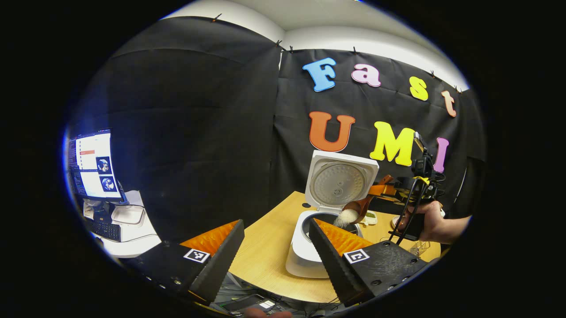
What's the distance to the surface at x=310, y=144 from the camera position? 96.1 centimetres
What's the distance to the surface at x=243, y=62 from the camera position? 67.1 centimetres
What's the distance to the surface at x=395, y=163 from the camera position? 71.7 centimetres
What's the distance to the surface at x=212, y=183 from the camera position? 72.0 centimetres
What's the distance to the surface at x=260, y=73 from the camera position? 79.8 centimetres
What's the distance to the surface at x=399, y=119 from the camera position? 66.7 centimetres
